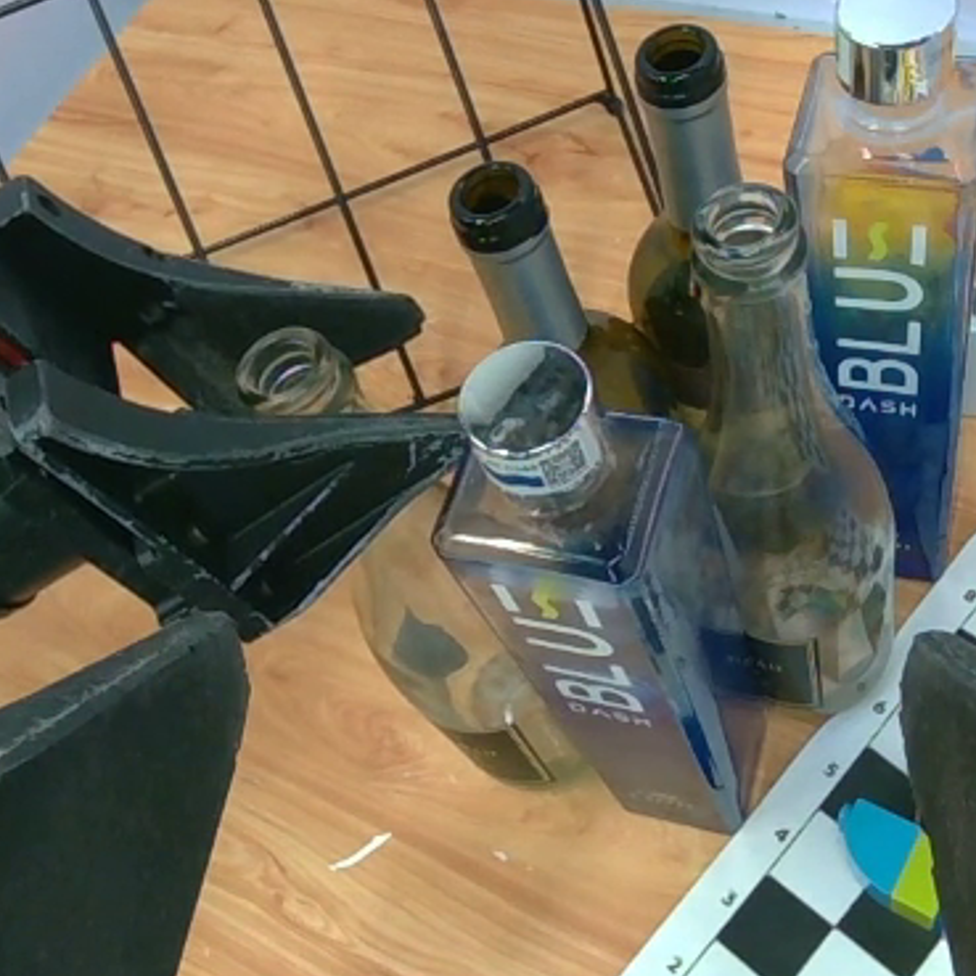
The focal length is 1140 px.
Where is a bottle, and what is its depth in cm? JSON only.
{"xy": [580, 540], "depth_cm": 29.5}
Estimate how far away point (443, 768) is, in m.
0.564
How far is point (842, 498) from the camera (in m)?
0.399
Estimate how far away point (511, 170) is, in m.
0.340
